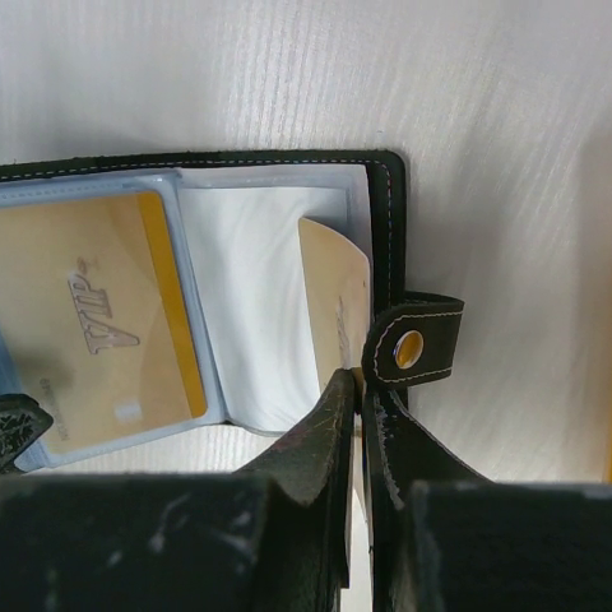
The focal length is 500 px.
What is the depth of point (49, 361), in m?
0.155
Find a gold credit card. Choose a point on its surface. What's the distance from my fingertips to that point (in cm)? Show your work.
Where the fingertips would meet: pixel (363, 378), depth ≈ 14.9 cm
Gold credit card: pixel (79, 283), depth ≈ 15.8 cm
Forward = object depth - fingertip depth = 15.8 - 14.9 = 0.9 cm
Right of the fingertips ≈ -9.1 cm
Down from the fingertips ≈ -2.9 cm
Total distance = sqrt(forward^2 + right^2 + down^2) = sqrt(0.9^2 + (-9.1)^2 + (-2.9)^2) = 9.6 cm
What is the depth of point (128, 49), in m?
0.151
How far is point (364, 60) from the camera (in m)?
0.131
